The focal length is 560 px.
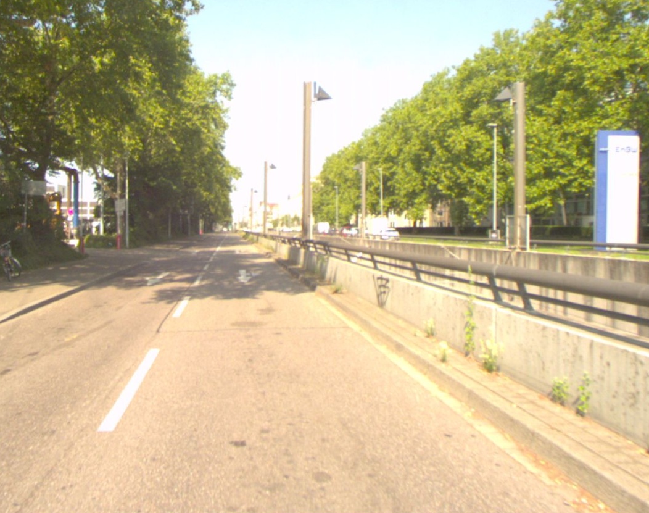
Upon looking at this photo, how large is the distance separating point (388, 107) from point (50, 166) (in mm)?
64803

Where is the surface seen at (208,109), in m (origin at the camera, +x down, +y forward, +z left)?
(-11.45, 42.43, 9.25)

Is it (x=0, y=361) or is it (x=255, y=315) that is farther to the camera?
(x=255, y=315)

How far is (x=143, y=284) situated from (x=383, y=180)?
63.8m

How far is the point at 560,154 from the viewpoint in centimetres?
3696

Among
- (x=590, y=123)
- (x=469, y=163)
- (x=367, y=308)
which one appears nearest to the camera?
(x=367, y=308)

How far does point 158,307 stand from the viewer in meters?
11.9

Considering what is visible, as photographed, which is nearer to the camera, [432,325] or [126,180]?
[432,325]

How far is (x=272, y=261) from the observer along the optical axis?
2639cm

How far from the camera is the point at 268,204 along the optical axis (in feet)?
146

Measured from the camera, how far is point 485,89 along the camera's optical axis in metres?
48.5

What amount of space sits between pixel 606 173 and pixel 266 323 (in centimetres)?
2560

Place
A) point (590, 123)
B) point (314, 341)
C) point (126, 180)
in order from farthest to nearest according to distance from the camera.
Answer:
point (126, 180)
point (590, 123)
point (314, 341)

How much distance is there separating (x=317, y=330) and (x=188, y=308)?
144 inches

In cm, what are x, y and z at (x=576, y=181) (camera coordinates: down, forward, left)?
(-432, 3481, -1388)

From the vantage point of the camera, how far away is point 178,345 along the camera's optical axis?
811 centimetres

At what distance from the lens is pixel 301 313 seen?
1102 centimetres

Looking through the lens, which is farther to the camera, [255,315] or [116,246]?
[116,246]

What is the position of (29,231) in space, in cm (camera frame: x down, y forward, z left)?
(-90, 1934, 1102)

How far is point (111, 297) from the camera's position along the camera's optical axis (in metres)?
13.5

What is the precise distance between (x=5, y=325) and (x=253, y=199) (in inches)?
2581

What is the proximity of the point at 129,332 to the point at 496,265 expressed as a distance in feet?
56.8

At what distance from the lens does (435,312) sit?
722 centimetres
